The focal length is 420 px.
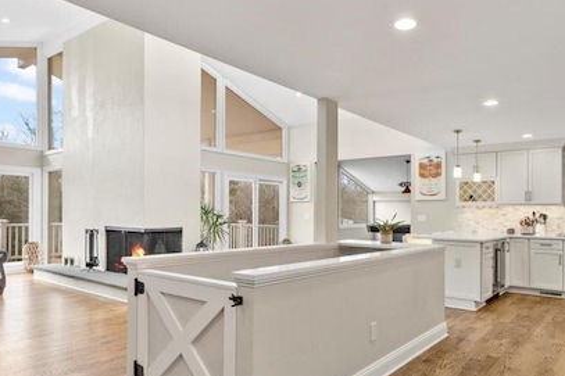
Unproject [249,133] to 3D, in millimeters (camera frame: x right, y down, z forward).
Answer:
(-679, -1188, 9602)

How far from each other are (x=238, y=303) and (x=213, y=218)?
6.10 metres

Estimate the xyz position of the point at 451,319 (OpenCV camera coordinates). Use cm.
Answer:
(201, 156, 468)

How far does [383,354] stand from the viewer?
3.15 m

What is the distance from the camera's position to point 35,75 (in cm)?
950

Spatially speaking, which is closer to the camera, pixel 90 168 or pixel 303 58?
pixel 303 58

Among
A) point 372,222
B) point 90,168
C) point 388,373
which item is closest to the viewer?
point 388,373

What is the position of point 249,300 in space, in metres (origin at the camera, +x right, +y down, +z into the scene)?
(-0.16, 0.57, 2.16)

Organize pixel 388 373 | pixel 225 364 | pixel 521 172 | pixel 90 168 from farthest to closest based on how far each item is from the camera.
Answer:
pixel 90 168 → pixel 521 172 → pixel 388 373 → pixel 225 364

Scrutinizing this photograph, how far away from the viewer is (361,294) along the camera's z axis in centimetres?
294

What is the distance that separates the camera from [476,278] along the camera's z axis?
5.08 meters

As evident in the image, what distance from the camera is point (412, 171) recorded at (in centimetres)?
779

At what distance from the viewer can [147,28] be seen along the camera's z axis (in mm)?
2924

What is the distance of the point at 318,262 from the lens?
8.72 feet

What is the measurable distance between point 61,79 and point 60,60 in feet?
1.86

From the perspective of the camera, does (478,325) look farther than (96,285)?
No

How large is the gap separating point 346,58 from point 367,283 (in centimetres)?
174

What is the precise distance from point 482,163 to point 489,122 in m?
1.75

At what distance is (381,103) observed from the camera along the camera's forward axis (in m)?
4.54

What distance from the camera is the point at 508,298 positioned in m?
5.65

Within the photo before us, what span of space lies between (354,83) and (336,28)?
1.19 m

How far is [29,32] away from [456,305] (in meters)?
8.88

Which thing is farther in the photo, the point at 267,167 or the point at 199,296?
the point at 267,167
